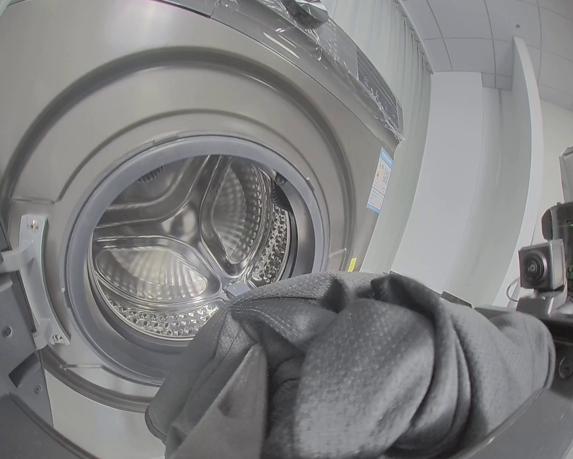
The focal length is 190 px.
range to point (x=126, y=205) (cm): 33.8
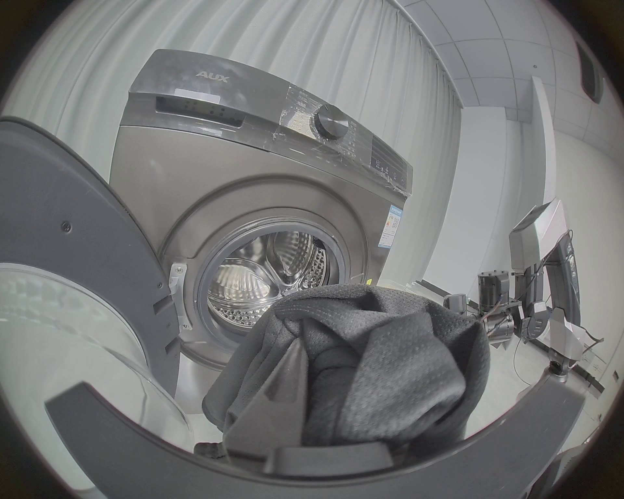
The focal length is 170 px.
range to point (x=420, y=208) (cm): 153.8
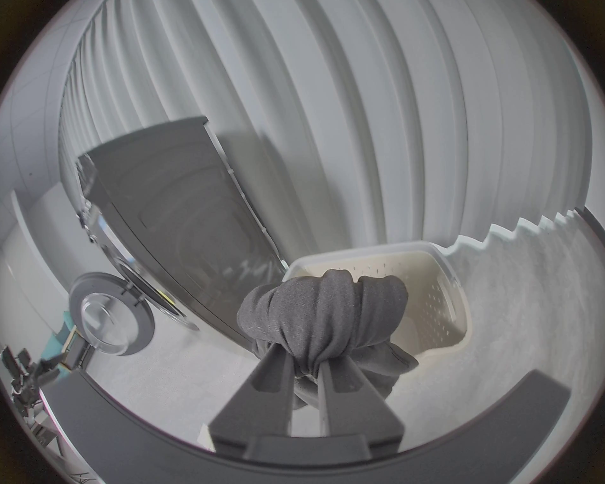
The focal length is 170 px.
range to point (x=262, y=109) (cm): 46.3
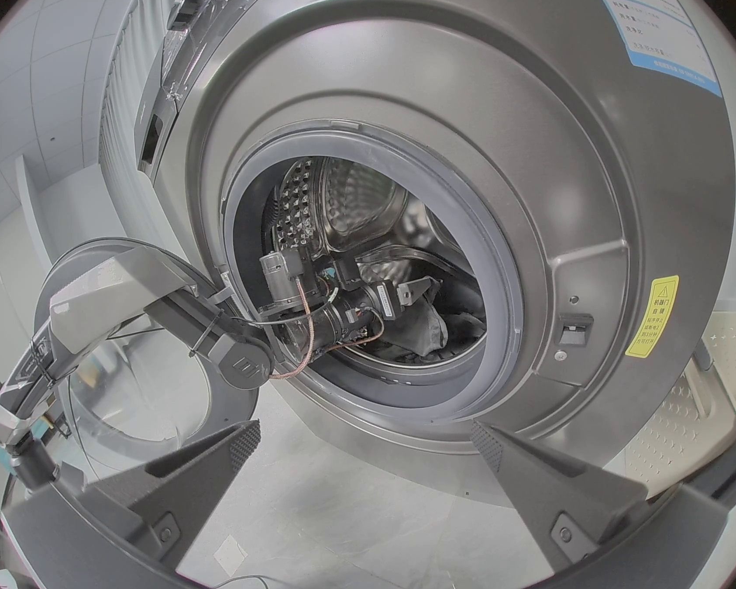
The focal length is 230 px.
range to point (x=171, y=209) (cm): 27.0
